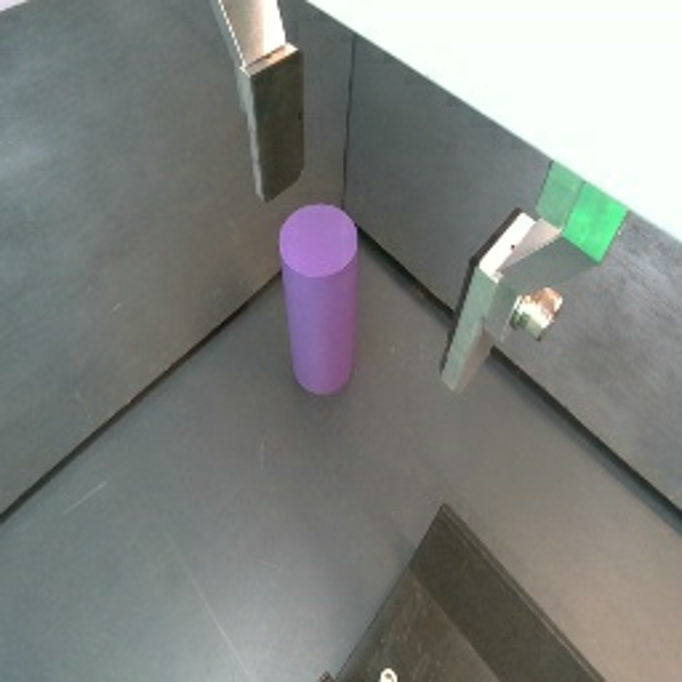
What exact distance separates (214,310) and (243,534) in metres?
0.140

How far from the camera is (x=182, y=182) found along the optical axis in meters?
0.327

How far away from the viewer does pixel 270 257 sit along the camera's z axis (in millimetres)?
370

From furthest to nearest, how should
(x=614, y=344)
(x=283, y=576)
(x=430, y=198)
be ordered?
(x=430, y=198), (x=614, y=344), (x=283, y=576)

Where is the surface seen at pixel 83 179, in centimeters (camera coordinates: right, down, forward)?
(-17.6, -8.7, 29.3)

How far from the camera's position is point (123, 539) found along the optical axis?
27.8cm

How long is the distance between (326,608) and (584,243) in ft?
0.742

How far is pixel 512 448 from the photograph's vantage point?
30.5cm

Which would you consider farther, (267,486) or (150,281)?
(150,281)

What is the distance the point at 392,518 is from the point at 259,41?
0.760 ft

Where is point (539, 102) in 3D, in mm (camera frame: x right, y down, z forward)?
(34, -30, 68)

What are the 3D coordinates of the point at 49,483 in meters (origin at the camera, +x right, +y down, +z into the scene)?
(-0.203, 0.075, 0.295)

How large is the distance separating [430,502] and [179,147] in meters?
0.275

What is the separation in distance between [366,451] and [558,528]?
5.31 inches

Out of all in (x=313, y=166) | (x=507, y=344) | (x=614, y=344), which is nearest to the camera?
(x=614, y=344)

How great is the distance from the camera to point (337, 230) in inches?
10.41

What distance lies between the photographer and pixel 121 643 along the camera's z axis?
0.250 metres

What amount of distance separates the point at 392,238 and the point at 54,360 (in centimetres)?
27.8

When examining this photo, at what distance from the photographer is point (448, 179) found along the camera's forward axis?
13.74 inches

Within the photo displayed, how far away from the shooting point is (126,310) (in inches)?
12.25

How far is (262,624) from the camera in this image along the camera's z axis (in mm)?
254

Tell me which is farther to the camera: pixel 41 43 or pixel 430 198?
pixel 430 198
